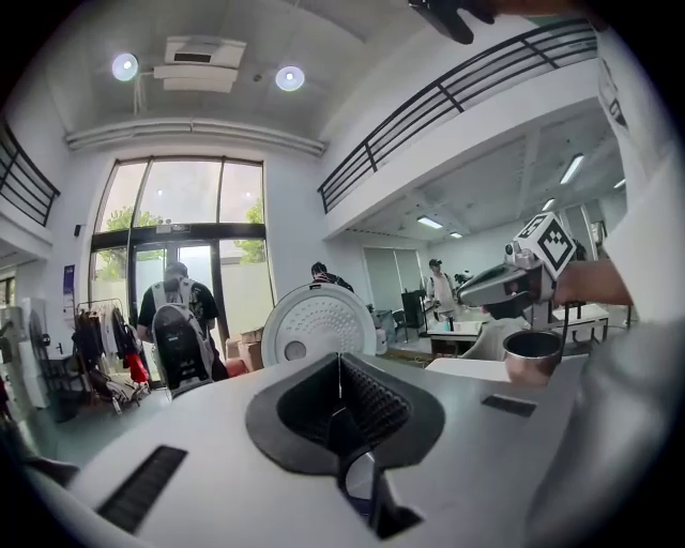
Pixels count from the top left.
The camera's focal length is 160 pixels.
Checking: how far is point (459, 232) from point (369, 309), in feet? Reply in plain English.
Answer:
approx 13.7ft
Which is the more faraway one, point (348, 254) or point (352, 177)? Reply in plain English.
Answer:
Point (348, 254) is deeper.
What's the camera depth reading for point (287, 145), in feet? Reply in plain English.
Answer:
About 10.5ft.
